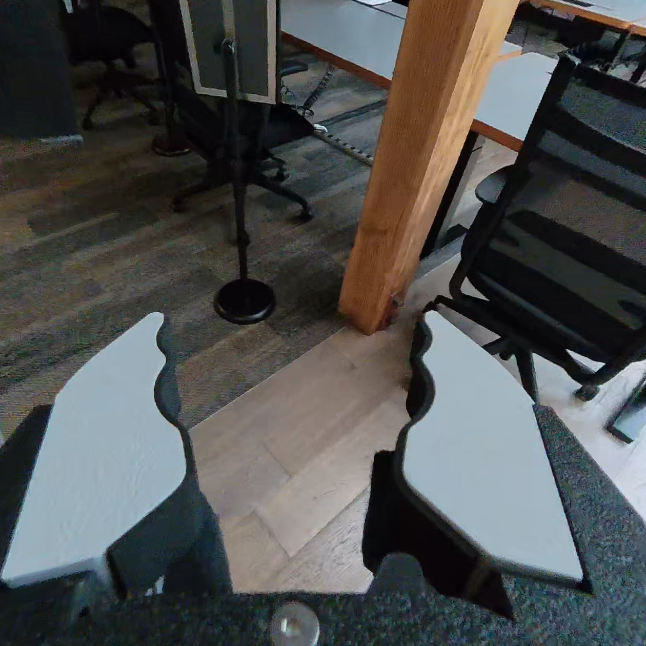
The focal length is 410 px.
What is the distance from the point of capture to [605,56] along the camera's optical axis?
9.128 feet

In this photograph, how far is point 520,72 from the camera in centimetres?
155.5

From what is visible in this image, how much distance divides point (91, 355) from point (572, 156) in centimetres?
150.3

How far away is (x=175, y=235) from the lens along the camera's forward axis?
1.918 meters

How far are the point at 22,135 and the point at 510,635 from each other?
31.2cm

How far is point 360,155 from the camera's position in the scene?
2.533 meters

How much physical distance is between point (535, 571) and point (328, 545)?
1.195 meters

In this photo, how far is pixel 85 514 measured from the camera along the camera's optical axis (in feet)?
0.203

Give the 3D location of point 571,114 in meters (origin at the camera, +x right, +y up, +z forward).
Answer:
(0.452, 0.380, 0.817)

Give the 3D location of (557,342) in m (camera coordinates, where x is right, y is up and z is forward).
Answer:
(0.618, -0.057, 1.144)

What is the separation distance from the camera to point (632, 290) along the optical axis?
3.208 feet

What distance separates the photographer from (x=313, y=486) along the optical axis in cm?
120.5

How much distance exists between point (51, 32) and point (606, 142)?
2.818 ft

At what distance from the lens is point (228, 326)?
1.581 m

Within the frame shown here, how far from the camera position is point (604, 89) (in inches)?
30.27

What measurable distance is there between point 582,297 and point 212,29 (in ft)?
3.718

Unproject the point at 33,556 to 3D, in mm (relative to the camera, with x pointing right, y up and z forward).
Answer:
(-42, -34, 56)
